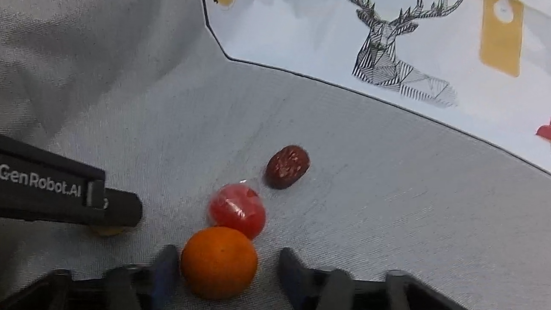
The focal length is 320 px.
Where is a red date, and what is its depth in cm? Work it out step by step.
Pixel: (287, 165)
Edge pixels: (267, 184), (304, 150)
Apparent span = sqrt((304 - 267)^2 + (184 - 150)^2) = 50 px
Actual span: about 3.3 cm
Depth = focal length * actual span / apparent span = 320 * 3.3 / 50 = 21.1 cm
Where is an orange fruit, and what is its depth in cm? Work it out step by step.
Pixel: (218, 261)
Edge pixels: (219, 226), (219, 299)
Apparent span = 299 - 226 = 73 px
Actual span: about 3.6 cm
Depth = focal length * actual span / apparent span = 320 * 3.6 / 73 = 15.8 cm
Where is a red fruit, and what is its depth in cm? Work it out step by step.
Pixel: (235, 208)
Edge pixels: (212, 196), (265, 219)
Apparent span = sqrt((265 - 212)^2 + (219 - 196)^2) = 58 px
Actual span: about 3.2 cm
Depth = focal length * actual span / apparent span = 320 * 3.2 / 58 = 17.7 cm
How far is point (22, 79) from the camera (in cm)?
17.9
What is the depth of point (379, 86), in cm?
30.0
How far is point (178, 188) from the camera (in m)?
0.21
